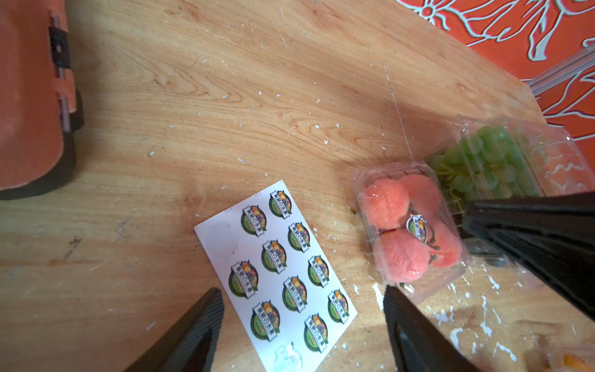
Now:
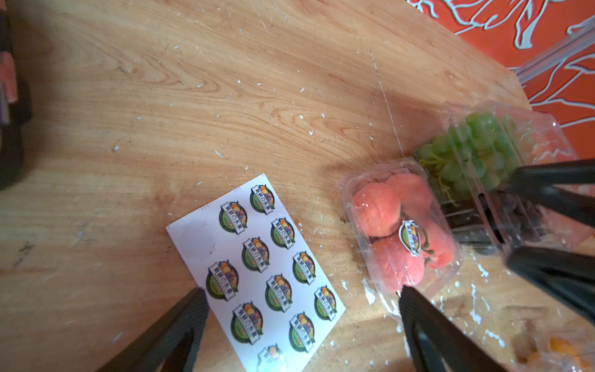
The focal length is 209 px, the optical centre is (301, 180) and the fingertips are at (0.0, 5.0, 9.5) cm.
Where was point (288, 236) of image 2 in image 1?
[304, 240]
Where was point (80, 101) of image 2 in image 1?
[122, 110]
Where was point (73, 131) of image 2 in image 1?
[116, 137]
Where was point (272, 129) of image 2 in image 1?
[290, 138]
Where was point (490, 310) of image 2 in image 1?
[501, 323]
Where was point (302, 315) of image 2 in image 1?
[316, 316]
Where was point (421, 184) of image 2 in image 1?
[431, 185]
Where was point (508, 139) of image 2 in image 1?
[519, 152]
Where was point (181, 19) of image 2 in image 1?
[209, 35]
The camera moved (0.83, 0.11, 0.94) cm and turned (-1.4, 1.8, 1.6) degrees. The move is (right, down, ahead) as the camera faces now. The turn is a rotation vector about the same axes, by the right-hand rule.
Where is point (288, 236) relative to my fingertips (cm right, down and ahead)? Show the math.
Match in image 1: (304, 240)
Lens distortion: small
Without the rotation = (304, 240) rotated by (1.4, -1.8, -1.6) degrees = (299, 234)
Parallax in x = 299 − 288 = 11 px
Pixels from centre = 299 − 301 = -2 px
Depth = (focal length × move right − pixels from centre × move ahead) ÷ parallax = (209 × 0.83 − (-2) × 0.94) ÷ 11 = (173.47 − (-1.88)) ÷ 11 = 175.35 ÷ 11 = 15.9 cm
Right of the camera ≈ -0.9 cm
Down from the camera ≈ 4.0 cm
Offset = (right, down, depth) − fingertips = (-0.9, 4.0, 15.9) − (0.0, 5.0, 9.5) = (-0.9, -1.0, 6.4) cm
If I closed now, would that point be between the fingertips? no
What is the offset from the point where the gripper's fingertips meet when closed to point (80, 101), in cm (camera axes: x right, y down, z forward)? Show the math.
Match in image 1: (122, 110)
Lens distortion: small
Without the rotation = (122, 110) rotated by (1.4, -1.8, -1.6) degrees = (107, 108)
Parallax in x = 107 − 80 = 27 px
Pixels from centre = 107 − 301 = -194 px
Depth = (focal length × move right − pixels from centre × move ahead) ÷ parallax = (209 × 0.83 − (-194) × 0.94) ÷ 27 = (173.47 − (-182.36)) ÷ 27 = 355.83 ÷ 27 = 13.2 cm
Right of the camera ≈ -14.0 cm
Down from the camera ≈ -4.6 cm
Offset = (right, down, depth) − fingertips = (-14.0, -4.6, 13.2) − (0.0, 5.0, 9.5) = (-14.0, -9.6, 3.7) cm
If I closed now, would that point be between the fingertips? no
